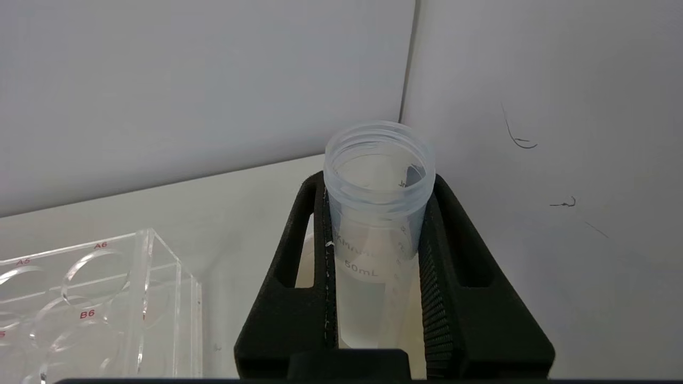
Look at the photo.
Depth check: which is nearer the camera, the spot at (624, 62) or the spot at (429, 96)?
the spot at (624, 62)

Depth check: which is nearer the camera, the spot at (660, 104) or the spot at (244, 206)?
the spot at (660, 104)

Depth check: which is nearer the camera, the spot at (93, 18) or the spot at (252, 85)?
the spot at (93, 18)

